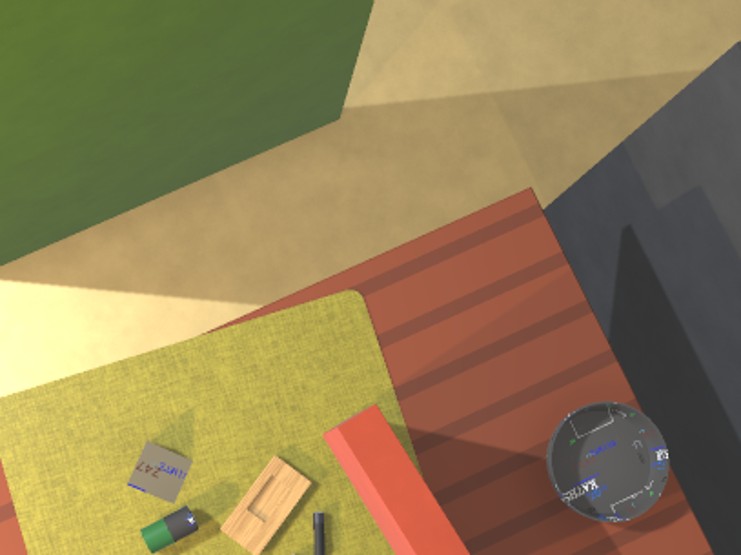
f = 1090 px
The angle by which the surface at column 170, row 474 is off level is 30 degrees.
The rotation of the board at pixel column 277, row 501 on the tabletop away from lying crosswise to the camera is 54 degrees.
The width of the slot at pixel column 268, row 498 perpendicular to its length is 2.2 centimetres.
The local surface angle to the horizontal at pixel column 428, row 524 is 0 degrees.
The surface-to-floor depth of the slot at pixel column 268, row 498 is 0.4 centimetres.
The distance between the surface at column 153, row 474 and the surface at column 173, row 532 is 5.9 centimetres.
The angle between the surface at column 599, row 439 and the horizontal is 0 degrees.
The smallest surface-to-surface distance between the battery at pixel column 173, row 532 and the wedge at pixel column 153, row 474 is 1.1 centimetres.
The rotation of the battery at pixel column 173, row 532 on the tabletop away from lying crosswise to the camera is 28 degrees.
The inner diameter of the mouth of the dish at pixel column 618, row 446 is 11.3 centimetres.
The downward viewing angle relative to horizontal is 77 degrees.
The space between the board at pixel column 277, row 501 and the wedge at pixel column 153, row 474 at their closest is 5.1 centimetres.
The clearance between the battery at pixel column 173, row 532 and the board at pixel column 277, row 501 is 2.0 centimetres.
